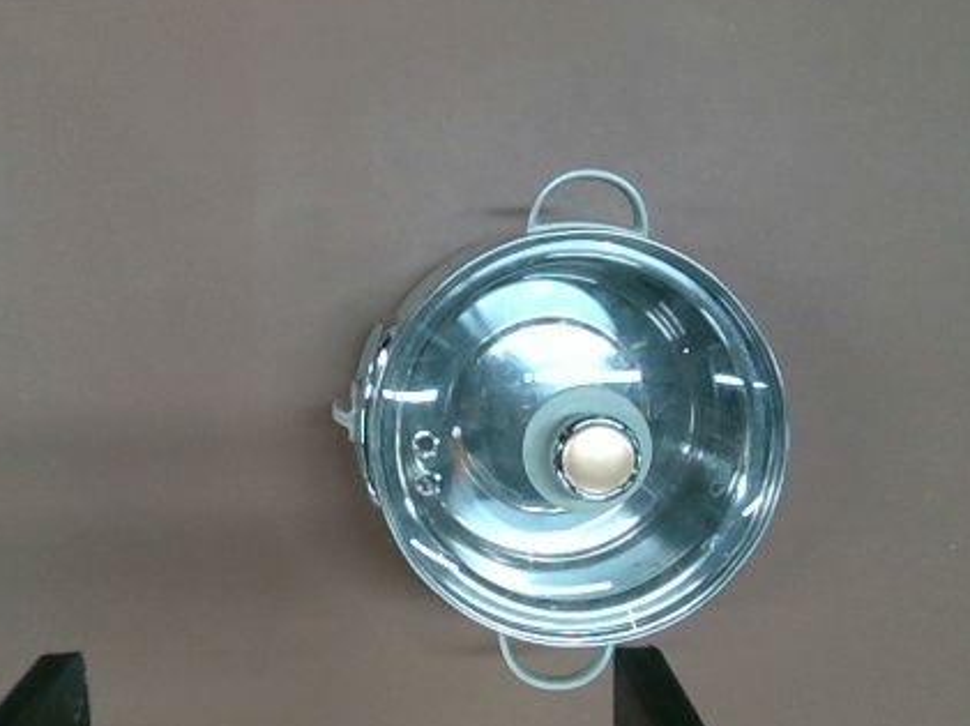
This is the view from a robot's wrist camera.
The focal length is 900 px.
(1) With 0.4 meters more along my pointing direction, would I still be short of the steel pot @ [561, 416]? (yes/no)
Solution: No
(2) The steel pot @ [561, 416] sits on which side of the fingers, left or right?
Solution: right
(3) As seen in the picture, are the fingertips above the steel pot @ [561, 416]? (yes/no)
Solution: No
